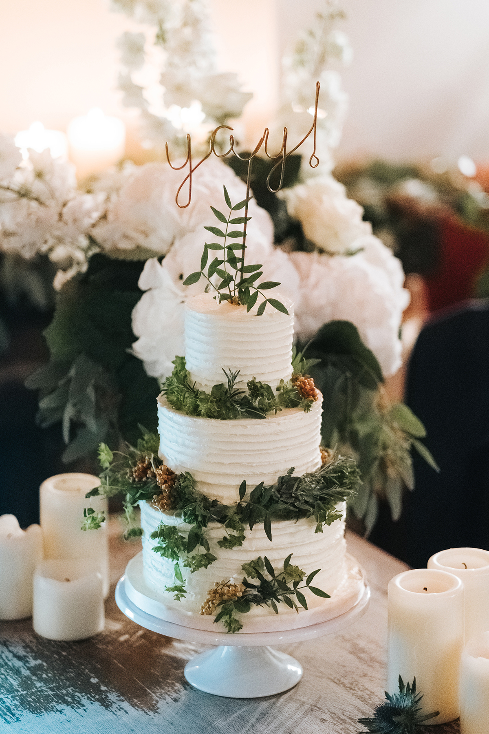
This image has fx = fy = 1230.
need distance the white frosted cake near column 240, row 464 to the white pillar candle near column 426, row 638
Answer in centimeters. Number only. 26.7
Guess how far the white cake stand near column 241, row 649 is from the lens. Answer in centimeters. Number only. 141.3
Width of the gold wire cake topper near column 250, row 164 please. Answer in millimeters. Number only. 166
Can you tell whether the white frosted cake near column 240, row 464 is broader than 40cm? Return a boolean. false
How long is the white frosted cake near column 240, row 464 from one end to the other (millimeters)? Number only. 347
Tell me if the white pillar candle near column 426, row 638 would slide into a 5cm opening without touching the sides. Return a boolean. false
